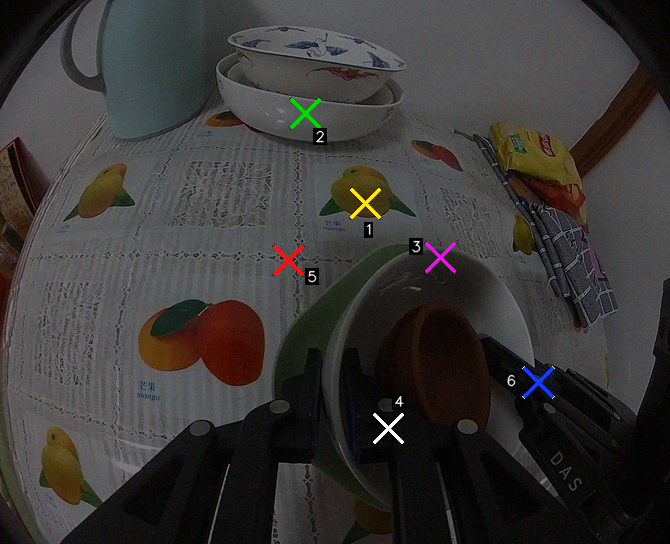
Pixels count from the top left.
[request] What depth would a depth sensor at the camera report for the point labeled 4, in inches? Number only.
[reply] 2.7
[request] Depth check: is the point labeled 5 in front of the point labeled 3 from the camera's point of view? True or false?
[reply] False
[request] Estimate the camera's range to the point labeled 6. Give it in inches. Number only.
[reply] 3.5
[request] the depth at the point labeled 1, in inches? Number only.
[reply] 8.2
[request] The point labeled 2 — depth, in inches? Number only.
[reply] 6.5
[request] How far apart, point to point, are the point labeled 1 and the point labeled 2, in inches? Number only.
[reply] 3.6
